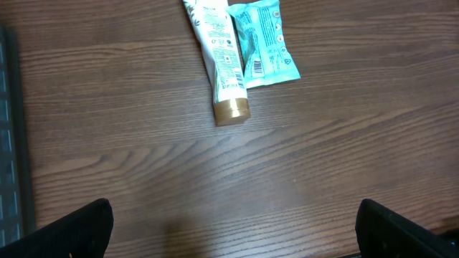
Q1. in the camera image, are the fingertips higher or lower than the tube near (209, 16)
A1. Lower.

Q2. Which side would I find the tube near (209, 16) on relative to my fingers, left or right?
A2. Left.

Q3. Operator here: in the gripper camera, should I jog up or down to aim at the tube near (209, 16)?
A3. Up.

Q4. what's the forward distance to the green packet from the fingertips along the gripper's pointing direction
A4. 27.4 cm.

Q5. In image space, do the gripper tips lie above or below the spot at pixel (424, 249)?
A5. Above.

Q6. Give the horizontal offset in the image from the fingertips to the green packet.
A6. Right: 6.0 cm.

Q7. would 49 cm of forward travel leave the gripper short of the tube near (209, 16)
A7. No.

